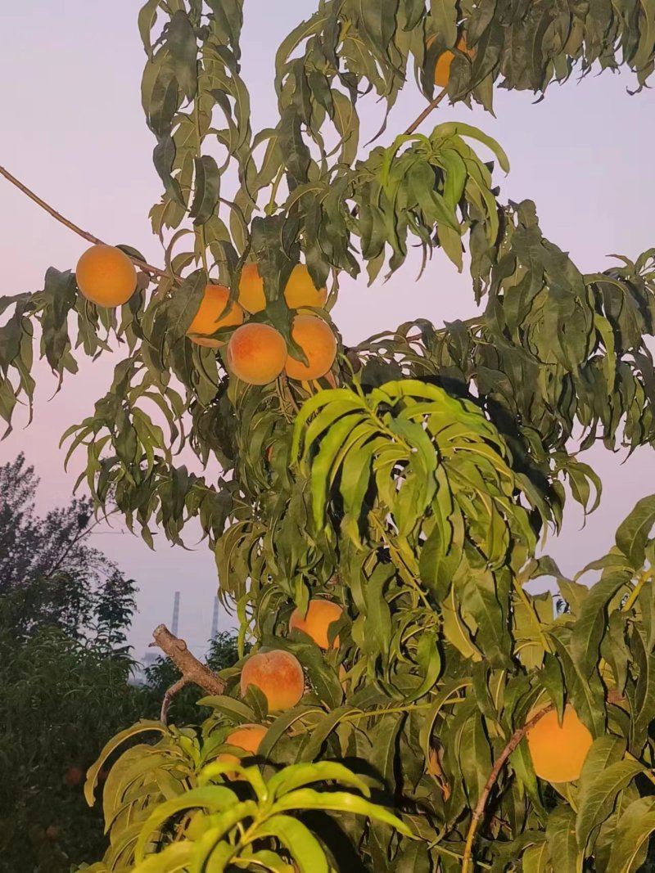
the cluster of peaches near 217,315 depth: 5.9 ft.
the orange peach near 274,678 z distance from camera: 5.6 ft.
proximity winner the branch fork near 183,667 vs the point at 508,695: The point at 508,695.
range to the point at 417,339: 6.6 ft.
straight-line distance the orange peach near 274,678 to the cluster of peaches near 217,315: 1.6 ft.
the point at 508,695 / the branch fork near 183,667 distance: 1.5 ft.
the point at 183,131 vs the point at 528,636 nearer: The point at 528,636.
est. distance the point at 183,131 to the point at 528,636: 2.8 ft.
